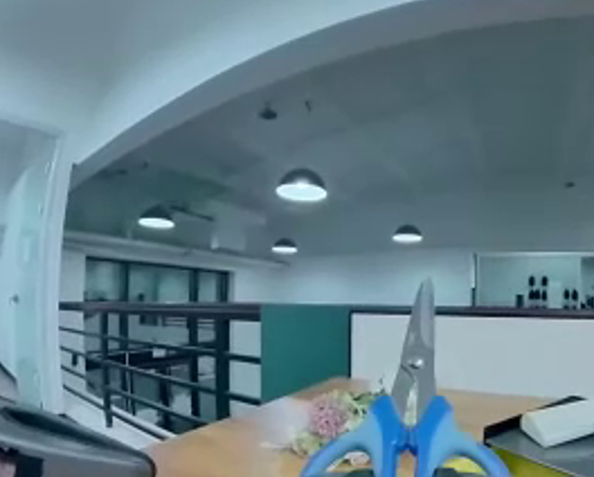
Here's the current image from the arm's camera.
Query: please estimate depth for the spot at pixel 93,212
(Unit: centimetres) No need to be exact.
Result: Approx. 529 cm
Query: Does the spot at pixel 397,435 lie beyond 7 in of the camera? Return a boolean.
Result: False
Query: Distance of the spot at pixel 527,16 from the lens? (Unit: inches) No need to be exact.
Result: Approx. 41 in
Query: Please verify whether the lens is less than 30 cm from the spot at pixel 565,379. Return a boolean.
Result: False
